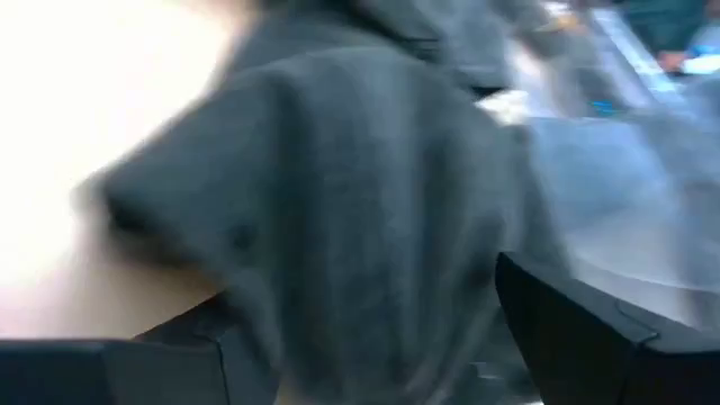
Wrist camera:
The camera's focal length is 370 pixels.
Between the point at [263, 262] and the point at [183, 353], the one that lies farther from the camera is the point at [263, 262].
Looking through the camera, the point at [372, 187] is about 101 mm away.
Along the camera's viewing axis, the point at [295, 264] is 95 mm out.
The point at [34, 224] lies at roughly 84 mm from the camera.
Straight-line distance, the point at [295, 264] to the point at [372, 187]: 29 mm.
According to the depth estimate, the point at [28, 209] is 84 mm from the camera.
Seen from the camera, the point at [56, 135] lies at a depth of 94 mm.
